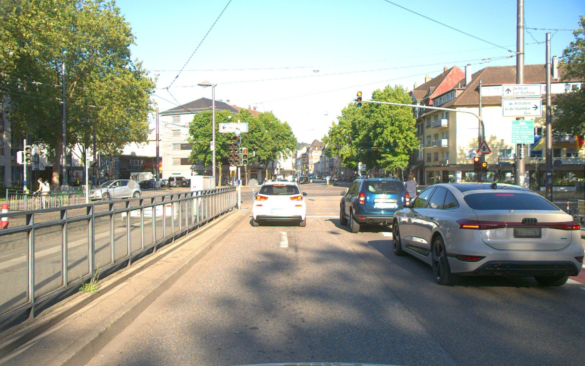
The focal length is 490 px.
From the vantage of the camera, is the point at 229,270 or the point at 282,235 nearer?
the point at 229,270

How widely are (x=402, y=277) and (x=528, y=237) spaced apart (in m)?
2.07

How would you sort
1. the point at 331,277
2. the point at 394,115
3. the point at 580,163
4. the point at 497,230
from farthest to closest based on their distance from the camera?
the point at 394,115, the point at 580,163, the point at 331,277, the point at 497,230

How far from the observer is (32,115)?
156 feet

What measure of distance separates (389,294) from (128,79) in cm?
4979

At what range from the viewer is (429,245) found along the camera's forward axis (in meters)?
8.10

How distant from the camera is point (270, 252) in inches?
415

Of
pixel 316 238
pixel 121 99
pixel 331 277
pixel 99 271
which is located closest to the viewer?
pixel 99 271

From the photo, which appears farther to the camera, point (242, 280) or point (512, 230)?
point (242, 280)

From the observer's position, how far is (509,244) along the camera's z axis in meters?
6.58

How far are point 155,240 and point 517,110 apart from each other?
19.2 metres

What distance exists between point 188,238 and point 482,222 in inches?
264

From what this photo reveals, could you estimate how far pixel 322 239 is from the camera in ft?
42.4

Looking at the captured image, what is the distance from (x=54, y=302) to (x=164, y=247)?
165 inches

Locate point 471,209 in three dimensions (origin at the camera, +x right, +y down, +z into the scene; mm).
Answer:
(2466, 395, 6961)

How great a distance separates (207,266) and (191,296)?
2.17 m

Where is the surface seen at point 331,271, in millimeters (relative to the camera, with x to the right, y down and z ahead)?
(591, 1501, 8472)

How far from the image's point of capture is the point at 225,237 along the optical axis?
1312cm

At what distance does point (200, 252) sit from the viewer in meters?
9.62

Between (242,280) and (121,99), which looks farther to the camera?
(121,99)

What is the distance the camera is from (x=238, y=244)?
1182 centimetres

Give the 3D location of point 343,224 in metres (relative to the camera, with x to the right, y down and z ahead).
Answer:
(1.63, 1.48, 17.43)

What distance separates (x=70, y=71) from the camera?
162ft
